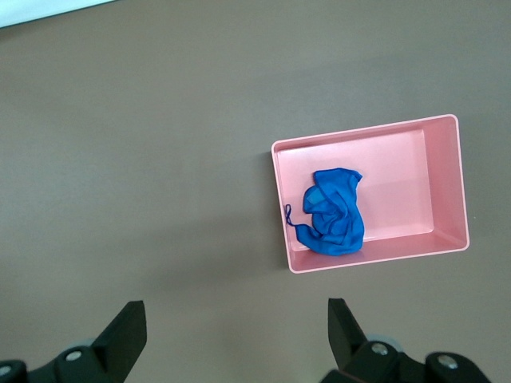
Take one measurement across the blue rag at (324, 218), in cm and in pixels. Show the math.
True size ≈ 16.7 cm
Endpoints: (322, 170), (326, 254)
Size in pixels = √((326 - 322)² + (254 - 170)²) = 84 px
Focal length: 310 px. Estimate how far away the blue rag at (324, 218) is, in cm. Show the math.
Distance = focal length × true size / size in pixels = 310 × 16.7 / 84 = 61.6 cm
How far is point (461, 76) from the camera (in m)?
0.609
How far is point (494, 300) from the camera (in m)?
0.651
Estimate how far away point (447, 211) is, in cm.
58.5
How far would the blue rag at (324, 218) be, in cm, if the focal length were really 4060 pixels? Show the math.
Distance = focal length × true size / size in pixels = 4060 × 16.7 / 84 = 807.2 cm
